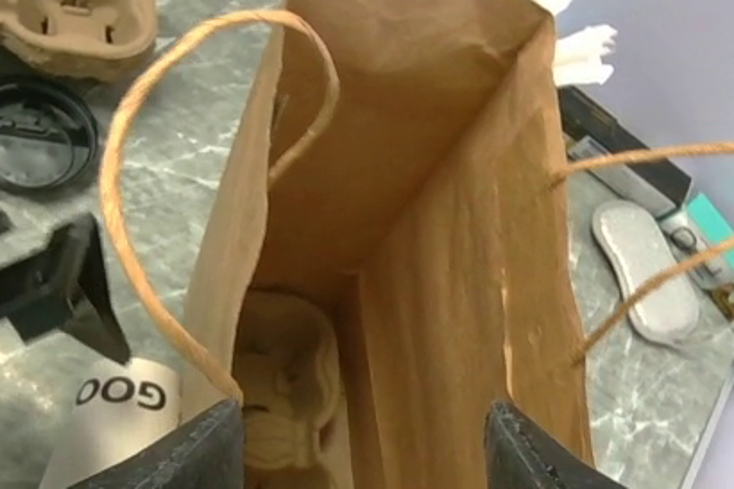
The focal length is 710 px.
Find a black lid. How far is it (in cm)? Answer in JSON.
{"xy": [24, 128], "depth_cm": 50.9}
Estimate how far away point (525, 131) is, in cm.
29.7
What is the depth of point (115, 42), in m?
0.535
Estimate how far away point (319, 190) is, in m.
0.401
